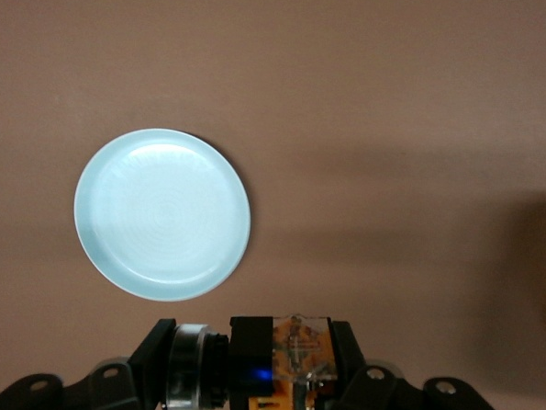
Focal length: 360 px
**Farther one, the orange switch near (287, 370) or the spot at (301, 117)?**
the spot at (301, 117)

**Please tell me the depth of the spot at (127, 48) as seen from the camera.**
362 millimetres

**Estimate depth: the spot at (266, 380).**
118 millimetres

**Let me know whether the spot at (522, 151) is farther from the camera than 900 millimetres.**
no

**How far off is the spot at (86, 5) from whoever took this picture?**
355 millimetres

